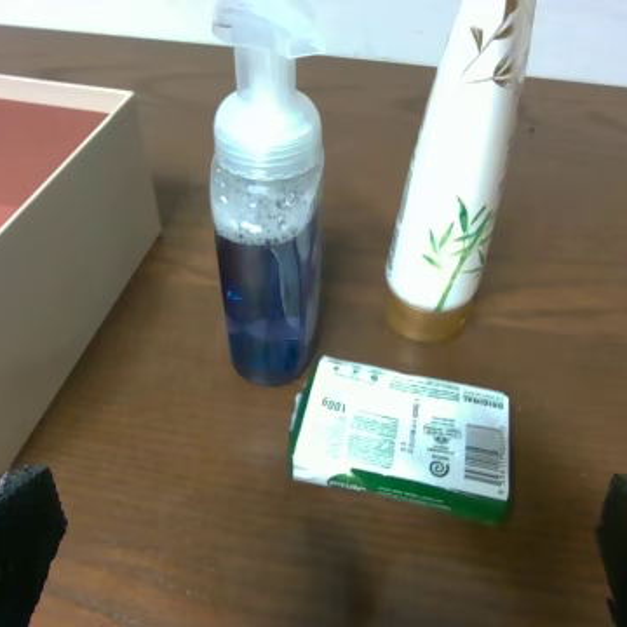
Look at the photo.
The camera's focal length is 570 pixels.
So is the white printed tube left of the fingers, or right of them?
right
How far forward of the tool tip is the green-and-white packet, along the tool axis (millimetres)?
119 millimetres more.
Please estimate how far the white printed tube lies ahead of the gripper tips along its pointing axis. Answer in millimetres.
About 164 millimetres.
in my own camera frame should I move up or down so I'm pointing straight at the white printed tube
It's up.
